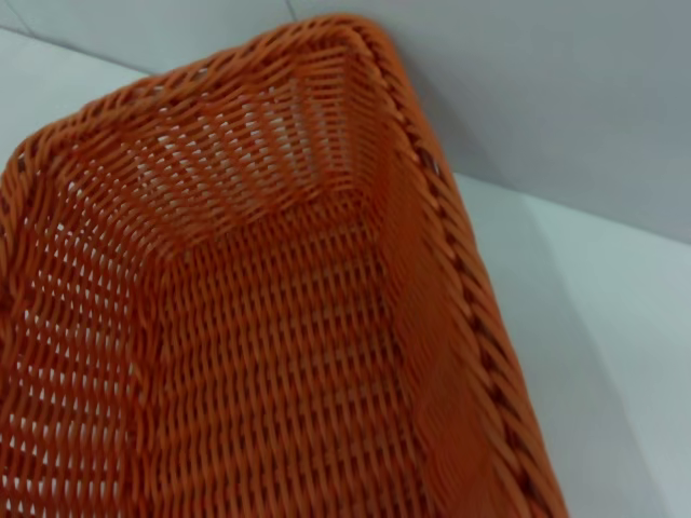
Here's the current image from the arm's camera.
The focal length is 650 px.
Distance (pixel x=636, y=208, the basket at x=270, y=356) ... 7 inches.
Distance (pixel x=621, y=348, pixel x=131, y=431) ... 9 inches.
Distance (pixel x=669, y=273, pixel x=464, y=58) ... 5 inches.
